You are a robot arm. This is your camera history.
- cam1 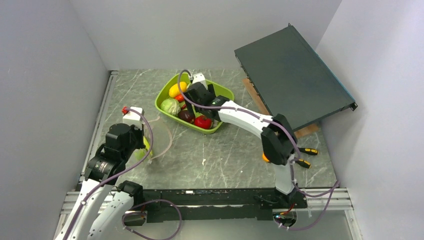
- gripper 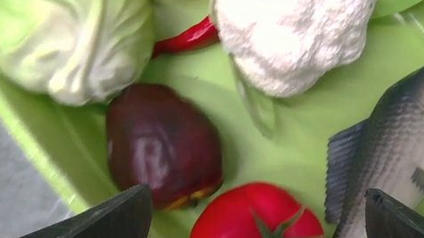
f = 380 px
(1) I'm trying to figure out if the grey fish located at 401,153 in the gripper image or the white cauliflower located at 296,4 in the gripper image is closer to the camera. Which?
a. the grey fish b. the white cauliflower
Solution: b. the white cauliflower
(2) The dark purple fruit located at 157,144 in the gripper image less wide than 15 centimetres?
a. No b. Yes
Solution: b. Yes
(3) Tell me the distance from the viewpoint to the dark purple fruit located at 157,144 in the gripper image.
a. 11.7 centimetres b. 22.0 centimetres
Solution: b. 22.0 centimetres
